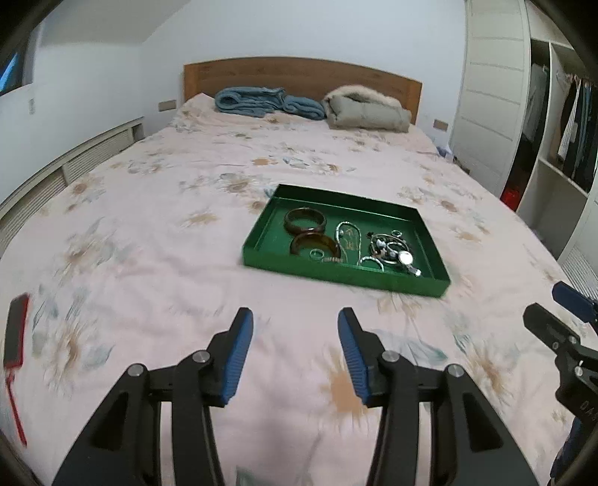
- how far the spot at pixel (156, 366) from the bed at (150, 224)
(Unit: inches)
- ~11 inches
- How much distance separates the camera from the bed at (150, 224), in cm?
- Roughly 38 centimetres.
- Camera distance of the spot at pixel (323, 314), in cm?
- The spot at pixel (323, 314) sits about 26 centimetres away.
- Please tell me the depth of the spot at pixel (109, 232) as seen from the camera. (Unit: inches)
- That's 14 inches.
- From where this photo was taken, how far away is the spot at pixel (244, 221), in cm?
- Depth: 40 centimetres.
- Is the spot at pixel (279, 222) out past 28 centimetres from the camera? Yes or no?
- Yes
